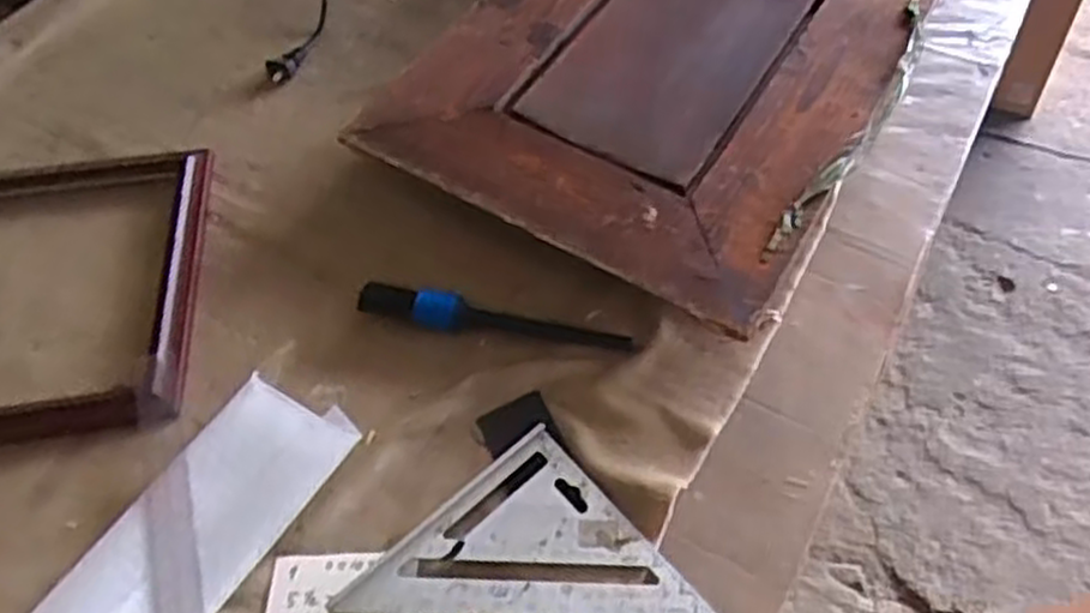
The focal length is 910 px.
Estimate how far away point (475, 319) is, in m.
0.72
